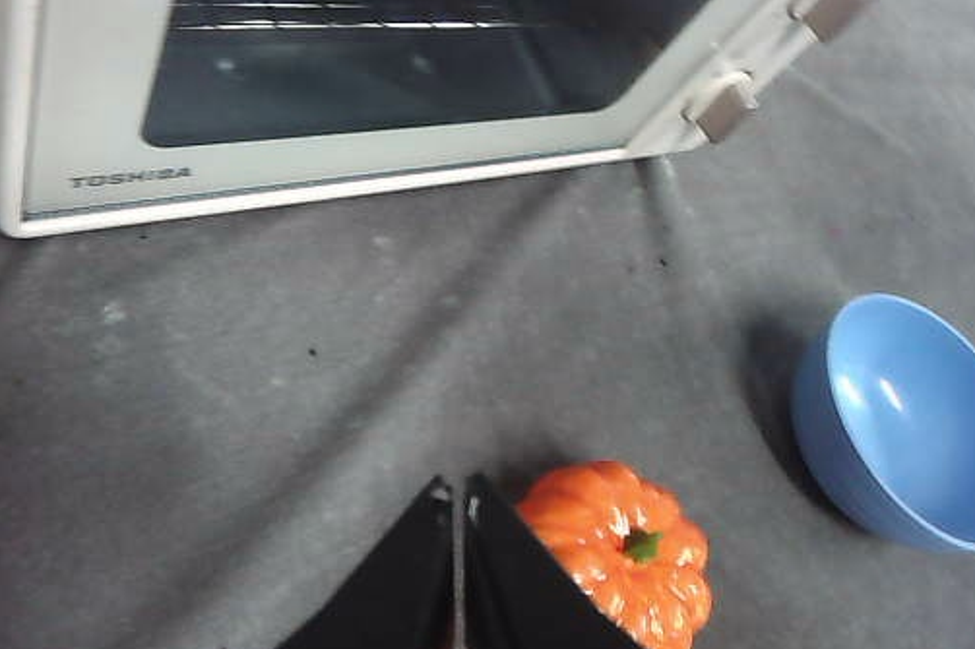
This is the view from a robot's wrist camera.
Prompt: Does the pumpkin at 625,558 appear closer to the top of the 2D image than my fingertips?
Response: no

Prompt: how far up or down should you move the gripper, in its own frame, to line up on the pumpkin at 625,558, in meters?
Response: 0.143 down

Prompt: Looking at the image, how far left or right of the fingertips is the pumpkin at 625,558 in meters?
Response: 0.063 to the right

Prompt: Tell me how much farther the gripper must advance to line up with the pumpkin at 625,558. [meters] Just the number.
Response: 0.166

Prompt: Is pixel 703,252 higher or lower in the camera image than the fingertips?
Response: higher

